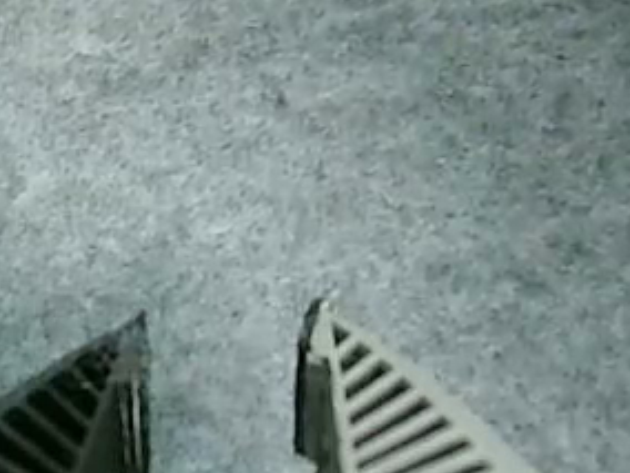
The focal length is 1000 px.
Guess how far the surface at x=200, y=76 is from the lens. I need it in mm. 196 mm.
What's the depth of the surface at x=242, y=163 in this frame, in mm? 186 mm.
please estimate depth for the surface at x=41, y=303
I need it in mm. 179 mm.
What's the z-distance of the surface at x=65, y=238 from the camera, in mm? 184 mm.
